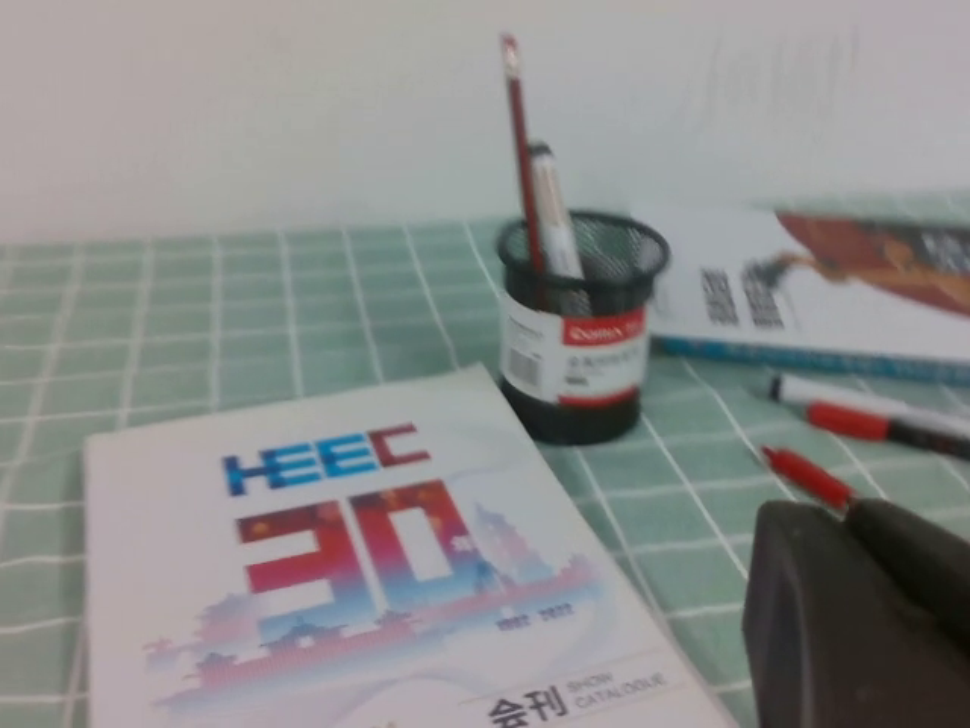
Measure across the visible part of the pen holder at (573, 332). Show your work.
Real size ≈ 13.1 cm
Edges: (583, 211), (583, 443)
Size in pixels = 443 - 211 = 232 px
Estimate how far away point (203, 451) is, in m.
0.466
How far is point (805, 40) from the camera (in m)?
0.732
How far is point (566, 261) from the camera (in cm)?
48.2
